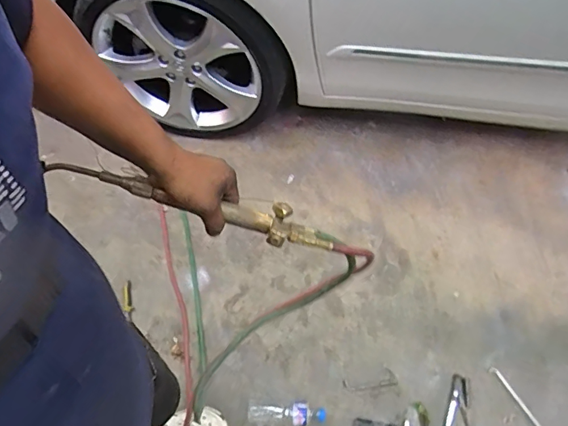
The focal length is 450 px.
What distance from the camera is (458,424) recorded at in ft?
4.095

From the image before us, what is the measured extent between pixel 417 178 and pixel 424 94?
344 mm

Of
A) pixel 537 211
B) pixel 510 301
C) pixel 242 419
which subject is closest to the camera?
pixel 242 419

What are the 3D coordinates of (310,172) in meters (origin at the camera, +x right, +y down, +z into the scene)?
(0.095, -0.146, 1.614)

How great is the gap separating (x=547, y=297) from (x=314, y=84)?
3.196ft

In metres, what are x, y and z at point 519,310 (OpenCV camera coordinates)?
(0.726, 0.301, 1.398)

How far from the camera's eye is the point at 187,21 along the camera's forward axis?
4.499ft

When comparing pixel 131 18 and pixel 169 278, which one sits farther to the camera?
pixel 169 278

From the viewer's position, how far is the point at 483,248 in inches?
58.14

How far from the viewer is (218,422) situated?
1208mm

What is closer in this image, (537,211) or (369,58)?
(369,58)

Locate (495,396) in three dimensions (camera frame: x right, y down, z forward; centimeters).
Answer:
(58.7, 50.9, 125.4)

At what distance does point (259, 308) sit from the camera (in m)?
1.368

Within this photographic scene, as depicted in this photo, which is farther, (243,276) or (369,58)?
(243,276)

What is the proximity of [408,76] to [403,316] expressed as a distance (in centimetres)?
71.9

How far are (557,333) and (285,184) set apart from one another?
964mm

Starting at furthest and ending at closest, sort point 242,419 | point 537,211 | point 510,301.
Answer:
1. point 537,211
2. point 510,301
3. point 242,419

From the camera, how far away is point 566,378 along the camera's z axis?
50.58 inches

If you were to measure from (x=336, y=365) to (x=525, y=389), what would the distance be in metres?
0.535

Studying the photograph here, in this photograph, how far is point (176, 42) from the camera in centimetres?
135.9

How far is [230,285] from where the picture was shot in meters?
1.448

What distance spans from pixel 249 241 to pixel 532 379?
932mm

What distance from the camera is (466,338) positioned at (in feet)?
4.458
